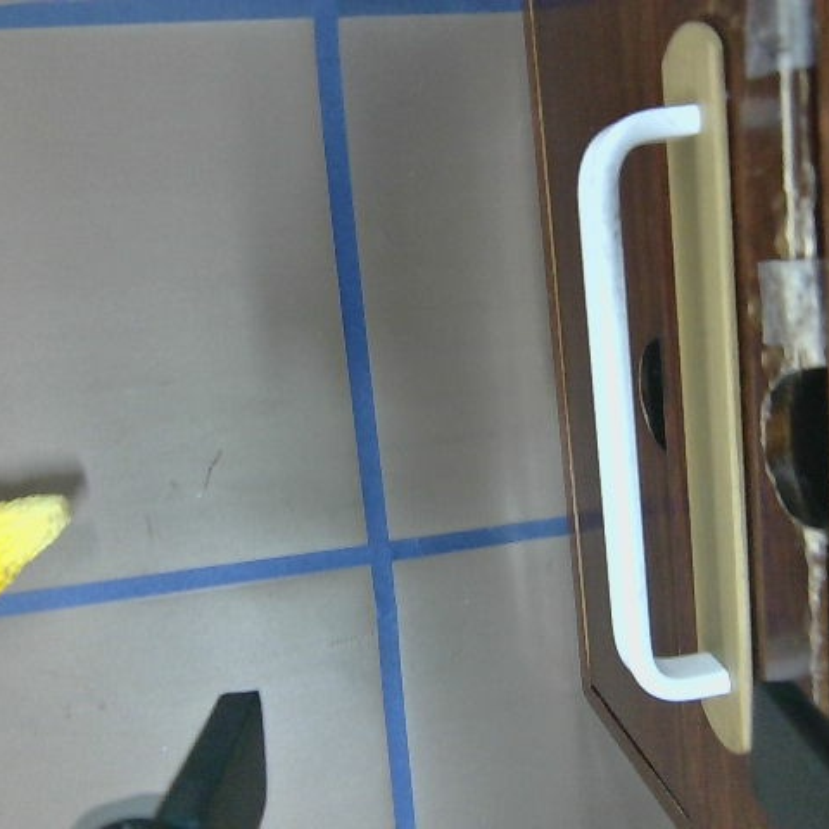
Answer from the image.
1. Relative to the gripper, is the white handle located at (x=695, y=674) on the left?
No.
2. What's the approach-axis offset to the white handle located at (x=695, y=674) from the fingertips? Measure in cm.
7.5 cm.
